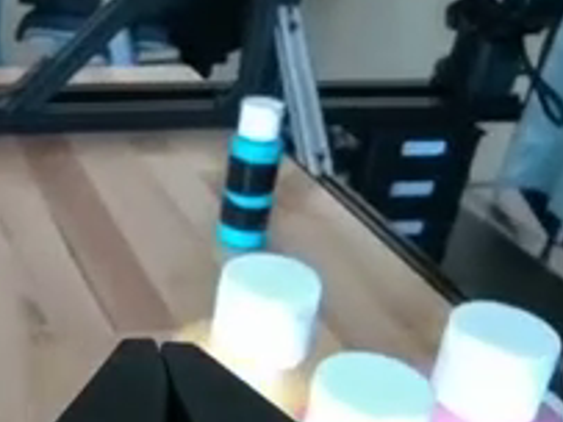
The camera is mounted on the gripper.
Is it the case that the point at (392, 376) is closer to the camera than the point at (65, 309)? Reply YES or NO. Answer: YES
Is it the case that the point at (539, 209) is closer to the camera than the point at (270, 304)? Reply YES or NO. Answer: NO
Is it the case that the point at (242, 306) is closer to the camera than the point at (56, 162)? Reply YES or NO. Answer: YES
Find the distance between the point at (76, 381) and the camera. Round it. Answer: 18 in
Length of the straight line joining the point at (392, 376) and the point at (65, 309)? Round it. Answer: 13 in
